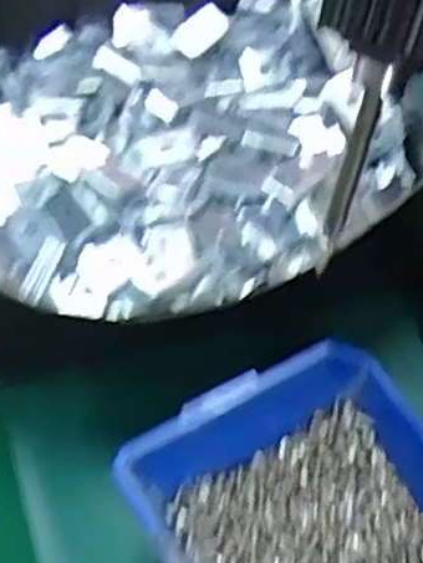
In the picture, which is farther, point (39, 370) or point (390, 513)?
point (39, 370)

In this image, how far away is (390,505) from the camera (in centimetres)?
33.2

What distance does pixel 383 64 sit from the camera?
17.7cm

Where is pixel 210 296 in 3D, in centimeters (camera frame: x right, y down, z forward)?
(0.0, 0.7, 35.5)

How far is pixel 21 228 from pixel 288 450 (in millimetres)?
158

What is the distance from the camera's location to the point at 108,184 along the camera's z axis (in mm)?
389

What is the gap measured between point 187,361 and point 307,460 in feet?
0.282

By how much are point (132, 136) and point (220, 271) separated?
102 millimetres

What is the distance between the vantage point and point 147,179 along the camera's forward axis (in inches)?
15.47

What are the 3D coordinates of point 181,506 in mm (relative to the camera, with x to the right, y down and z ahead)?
(-13, 95, 335)

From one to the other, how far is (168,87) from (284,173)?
8.4cm

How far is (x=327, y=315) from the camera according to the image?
1.309 ft

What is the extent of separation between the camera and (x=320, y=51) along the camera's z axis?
0.456 metres

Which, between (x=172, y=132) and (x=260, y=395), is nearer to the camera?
(x=260, y=395)

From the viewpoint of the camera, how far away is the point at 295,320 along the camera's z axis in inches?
15.80

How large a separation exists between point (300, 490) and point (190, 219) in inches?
5.31

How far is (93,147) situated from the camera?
0.422 m

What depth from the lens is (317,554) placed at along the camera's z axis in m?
0.322

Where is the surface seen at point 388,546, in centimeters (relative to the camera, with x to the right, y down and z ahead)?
(7.3, 10.9, 31.8)

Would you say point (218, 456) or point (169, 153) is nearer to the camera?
point (218, 456)

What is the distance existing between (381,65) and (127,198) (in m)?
0.222
